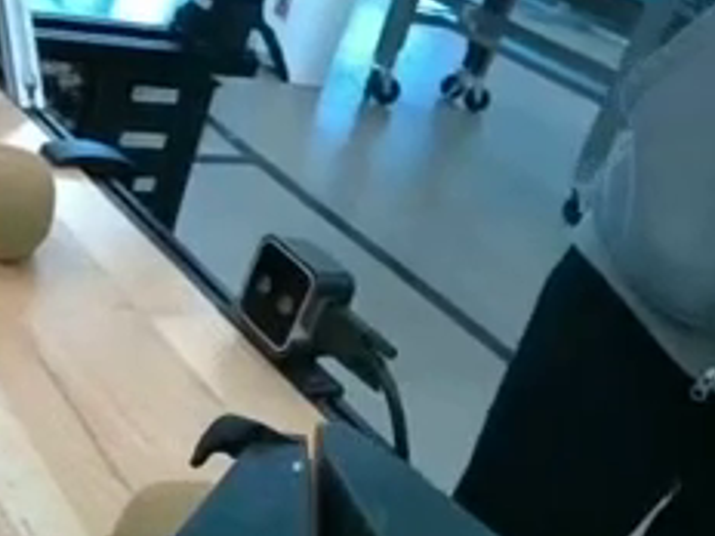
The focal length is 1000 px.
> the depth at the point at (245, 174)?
3.25 metres
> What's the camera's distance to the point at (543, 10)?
4.74 metres
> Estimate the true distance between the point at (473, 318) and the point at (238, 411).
2.40 metres
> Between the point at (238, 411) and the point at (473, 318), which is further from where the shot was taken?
The point at (473, 318)
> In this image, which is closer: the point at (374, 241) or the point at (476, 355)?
The point at (476, 355)
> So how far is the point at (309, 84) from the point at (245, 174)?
1.14 metres
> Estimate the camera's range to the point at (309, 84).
4.28 metres
